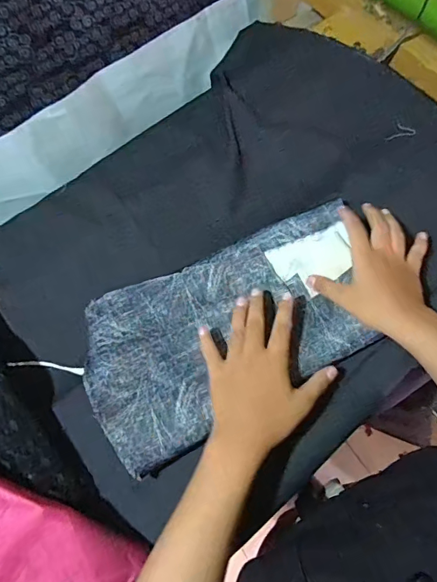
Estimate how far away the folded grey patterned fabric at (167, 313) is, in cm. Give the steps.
Edge pixels: (83, 385), (349, 275)
True size ≈ 30.6 cm
Apparent size = sqrt((349 - 83)^2 + (385 - 275)^2) = 288 px
Focal length ≈ 430 px
Depth = focal length * true size / apparent size = 430 * 30.6 / 288 = 45.7 cm
